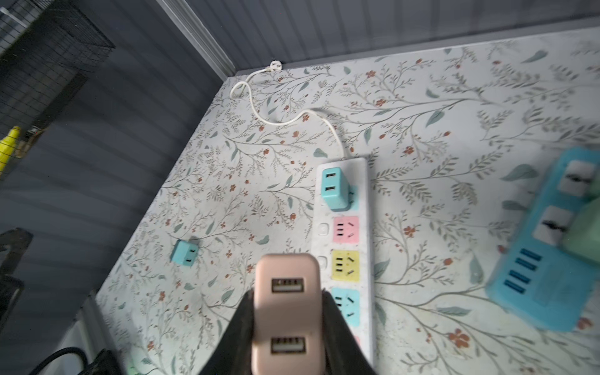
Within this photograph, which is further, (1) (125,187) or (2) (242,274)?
(1) (125,187)

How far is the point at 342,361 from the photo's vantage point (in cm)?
6.0

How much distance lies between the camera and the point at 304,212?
1.158ft

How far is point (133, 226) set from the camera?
61.9 cm

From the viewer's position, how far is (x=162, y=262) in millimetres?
476

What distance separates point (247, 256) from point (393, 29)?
0.491 meters

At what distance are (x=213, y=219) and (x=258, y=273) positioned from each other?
0.406m

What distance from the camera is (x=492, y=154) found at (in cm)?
25.9

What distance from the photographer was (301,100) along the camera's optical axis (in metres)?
0.478

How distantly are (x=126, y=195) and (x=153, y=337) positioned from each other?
0.368 meters

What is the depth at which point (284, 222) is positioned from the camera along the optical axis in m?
0.365

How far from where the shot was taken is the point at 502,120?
10.59 inches

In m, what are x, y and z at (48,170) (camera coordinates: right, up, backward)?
(-0.535, 0.026, -0.468)

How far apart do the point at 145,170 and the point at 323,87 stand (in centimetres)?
54.3

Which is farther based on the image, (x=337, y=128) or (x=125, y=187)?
(x=125, y=187)

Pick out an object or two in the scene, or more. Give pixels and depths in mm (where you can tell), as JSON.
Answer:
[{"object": "blue power strip", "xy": [546, 278]}, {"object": "pink plug", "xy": [288, 302], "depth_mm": 77}, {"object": "loose teal plug", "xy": [185, 252], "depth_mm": 417}]

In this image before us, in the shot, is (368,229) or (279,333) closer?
(279,333)

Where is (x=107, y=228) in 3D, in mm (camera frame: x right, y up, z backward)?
(-492, -117, -574)
